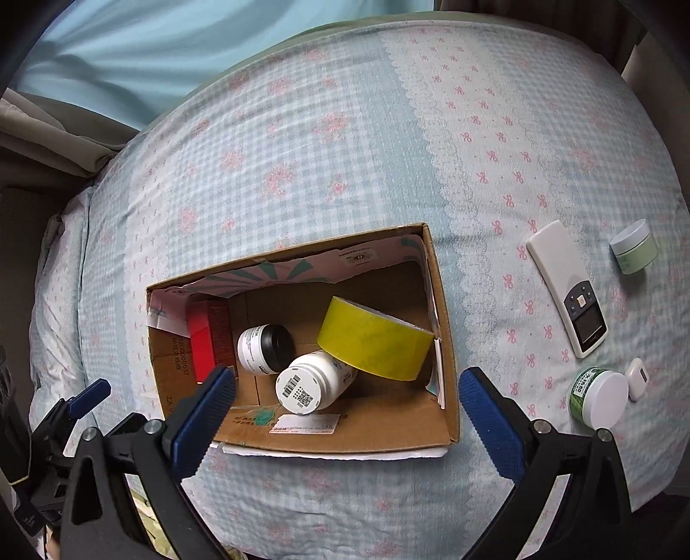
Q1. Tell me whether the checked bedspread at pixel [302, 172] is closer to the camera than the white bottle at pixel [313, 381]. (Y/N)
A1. N

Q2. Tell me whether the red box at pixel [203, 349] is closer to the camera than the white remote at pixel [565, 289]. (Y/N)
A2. N

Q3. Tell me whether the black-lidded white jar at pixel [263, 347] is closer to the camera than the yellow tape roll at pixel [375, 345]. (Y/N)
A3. N

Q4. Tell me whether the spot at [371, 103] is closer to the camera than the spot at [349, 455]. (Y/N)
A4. N

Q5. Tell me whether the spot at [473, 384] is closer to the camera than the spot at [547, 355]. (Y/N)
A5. Y

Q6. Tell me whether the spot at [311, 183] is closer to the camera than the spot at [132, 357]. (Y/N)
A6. Y

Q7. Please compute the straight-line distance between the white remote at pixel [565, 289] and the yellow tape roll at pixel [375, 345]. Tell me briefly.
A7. ~228 millimetres

